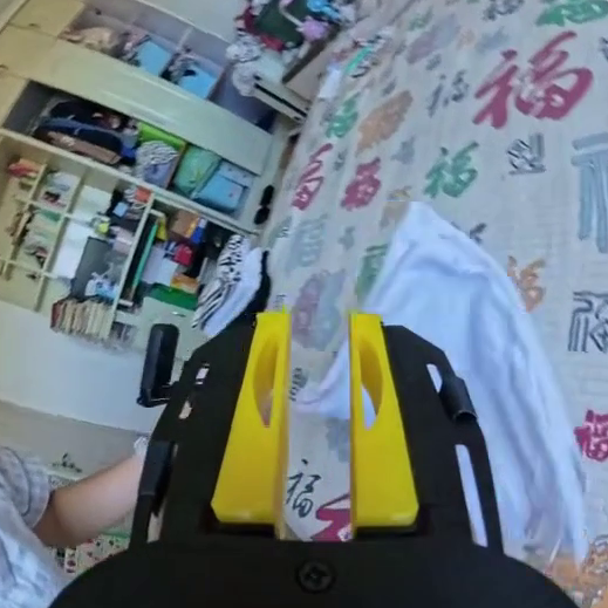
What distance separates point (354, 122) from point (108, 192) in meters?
2.249

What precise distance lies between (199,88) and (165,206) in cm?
97.9

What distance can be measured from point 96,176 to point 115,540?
89.53 inches

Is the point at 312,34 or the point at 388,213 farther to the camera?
the point at 312,34

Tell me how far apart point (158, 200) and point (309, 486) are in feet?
7.128

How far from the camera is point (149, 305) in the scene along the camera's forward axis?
212.4 cm

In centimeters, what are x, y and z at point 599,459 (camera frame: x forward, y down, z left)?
(17.8, 12.3, -23.6)

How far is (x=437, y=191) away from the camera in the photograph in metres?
0.430

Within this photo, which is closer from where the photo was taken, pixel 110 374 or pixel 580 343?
pixel 580 343

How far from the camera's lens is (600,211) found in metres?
0.231

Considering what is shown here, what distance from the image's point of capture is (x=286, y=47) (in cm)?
150.3

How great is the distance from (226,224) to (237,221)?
7.8 cm

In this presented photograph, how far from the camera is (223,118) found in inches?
85.58

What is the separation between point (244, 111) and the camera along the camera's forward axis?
2.458 m

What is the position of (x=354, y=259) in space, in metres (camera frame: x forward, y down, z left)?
(0.555, -0.077, -0.085)

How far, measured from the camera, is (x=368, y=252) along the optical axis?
528mm

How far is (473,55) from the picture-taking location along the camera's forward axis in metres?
0.444

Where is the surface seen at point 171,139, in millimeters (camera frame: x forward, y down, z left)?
(2058, -1144, 931)

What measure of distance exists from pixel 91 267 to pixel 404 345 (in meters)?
2.626

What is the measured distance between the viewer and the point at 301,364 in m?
0.584

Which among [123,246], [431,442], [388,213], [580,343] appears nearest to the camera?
[431,442]

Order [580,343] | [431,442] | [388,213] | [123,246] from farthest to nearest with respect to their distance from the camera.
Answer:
[123,246] → [388,213] → [580,343] → [431,442]

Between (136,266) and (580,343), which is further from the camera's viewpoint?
(136,266)
